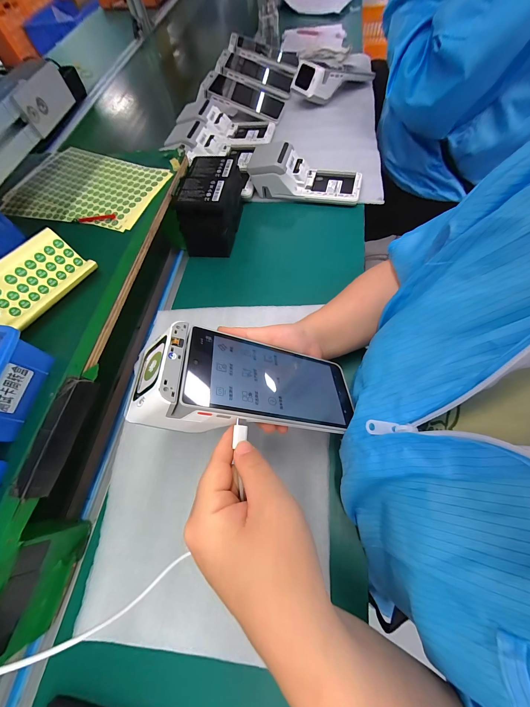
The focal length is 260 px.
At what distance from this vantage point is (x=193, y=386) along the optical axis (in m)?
0.195

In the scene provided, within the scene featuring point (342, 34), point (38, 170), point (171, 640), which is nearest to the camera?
point (171, 640)

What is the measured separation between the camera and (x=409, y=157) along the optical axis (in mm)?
612

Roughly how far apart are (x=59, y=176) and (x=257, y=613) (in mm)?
584

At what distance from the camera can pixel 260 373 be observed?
0.233m

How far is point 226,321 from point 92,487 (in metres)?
0.271

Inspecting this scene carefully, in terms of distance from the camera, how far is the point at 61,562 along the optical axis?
0.842ft

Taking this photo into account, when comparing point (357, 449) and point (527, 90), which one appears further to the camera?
point (527, 90)

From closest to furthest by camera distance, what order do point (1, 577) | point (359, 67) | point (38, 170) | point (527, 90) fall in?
point (1, 577)
point (38, 170)
point (527, 90)
point (359, 67)

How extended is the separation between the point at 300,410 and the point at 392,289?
187 mm

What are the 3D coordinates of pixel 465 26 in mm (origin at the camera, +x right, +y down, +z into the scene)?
(308, -503, 398)

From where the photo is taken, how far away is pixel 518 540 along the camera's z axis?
0.133 metres

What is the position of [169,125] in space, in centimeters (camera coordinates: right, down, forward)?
(-46.5, -110.6, 125.7)

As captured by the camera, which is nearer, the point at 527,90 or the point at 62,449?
the point at 62,449

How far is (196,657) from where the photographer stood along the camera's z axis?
235 millimetres

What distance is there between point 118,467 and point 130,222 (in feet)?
1.022

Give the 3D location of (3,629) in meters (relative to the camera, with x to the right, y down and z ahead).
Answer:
(-0.210, 0.221, 0.208)

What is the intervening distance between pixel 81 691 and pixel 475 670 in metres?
0.325

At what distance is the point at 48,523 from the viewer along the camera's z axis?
277 mm

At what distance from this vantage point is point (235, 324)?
1.284 ft

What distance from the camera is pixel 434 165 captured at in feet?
2.021

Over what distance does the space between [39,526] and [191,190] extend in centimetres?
44.9

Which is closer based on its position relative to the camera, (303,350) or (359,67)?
(303,350)
